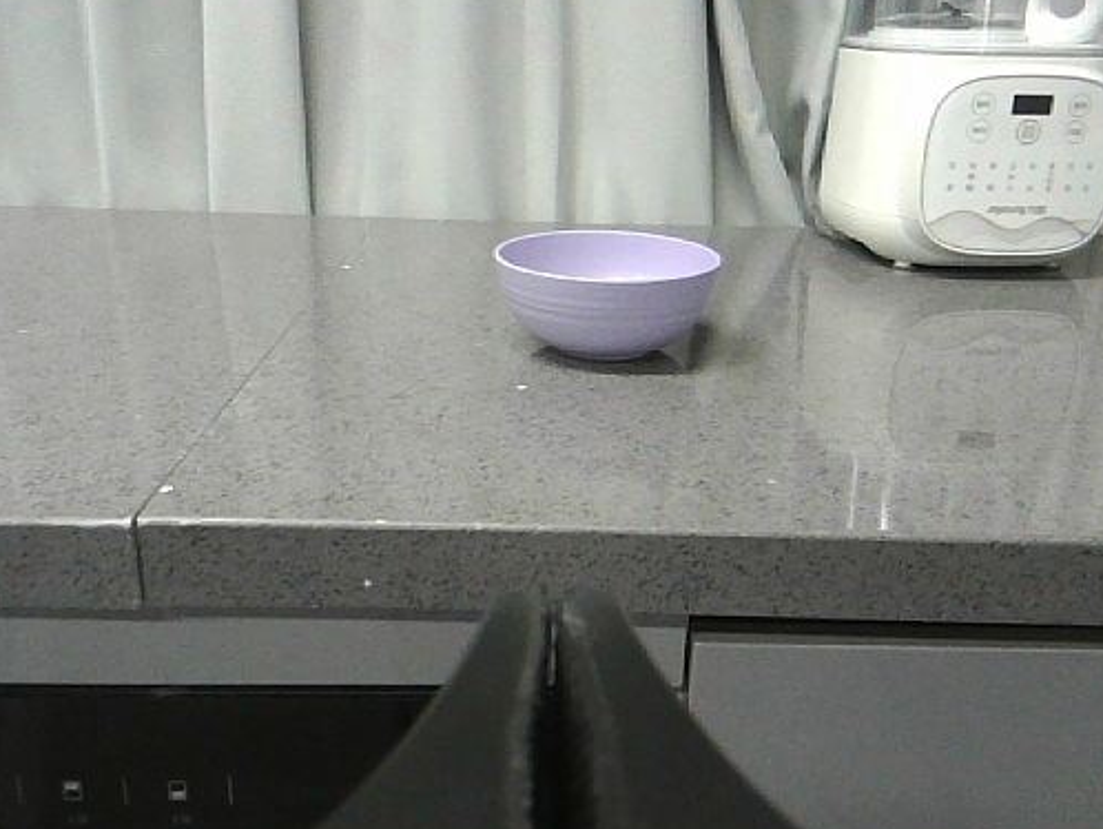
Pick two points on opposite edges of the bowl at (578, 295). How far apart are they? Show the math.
Physical size ≈ 11.5 cm
Edge pixels: (506, 295), (707, 295)
Apparent size = 707 - 506 = 201 px
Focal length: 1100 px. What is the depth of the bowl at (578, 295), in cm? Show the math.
Depth = focal length * physical size / apparent size = 1100 * 11.5 / 201 = 62.9 cm
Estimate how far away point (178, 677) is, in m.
0.484
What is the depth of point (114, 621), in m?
0.471
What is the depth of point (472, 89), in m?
1.010
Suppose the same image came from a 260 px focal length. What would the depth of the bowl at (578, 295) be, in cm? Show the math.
Depth = focal length * physical size / apparent size = 260 * 11.5 / 201 = 14.9 cm
